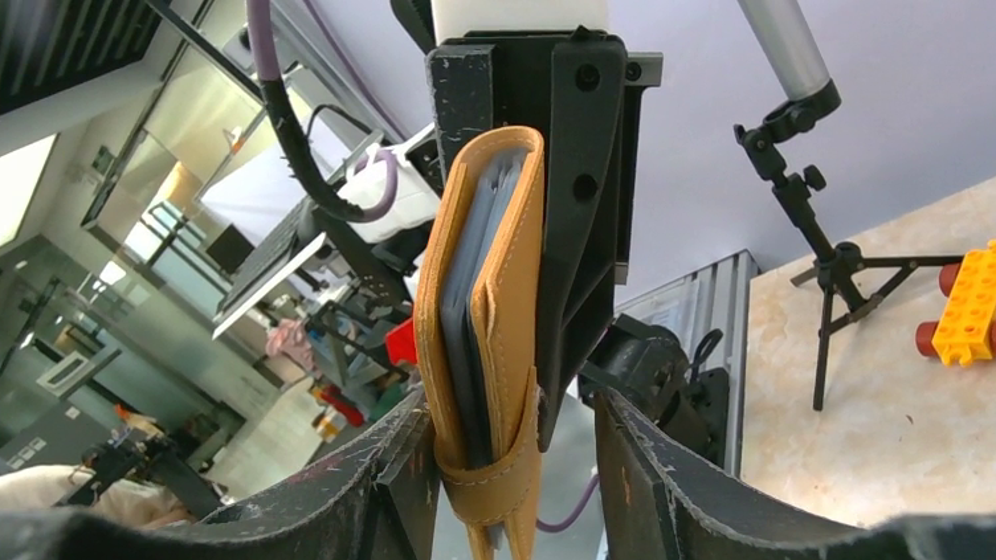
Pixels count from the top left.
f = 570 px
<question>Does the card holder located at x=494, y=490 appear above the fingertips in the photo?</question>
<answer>No.</answer>
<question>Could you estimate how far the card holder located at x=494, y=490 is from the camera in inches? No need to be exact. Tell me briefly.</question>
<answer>Estimated at 5 inches.</answer>
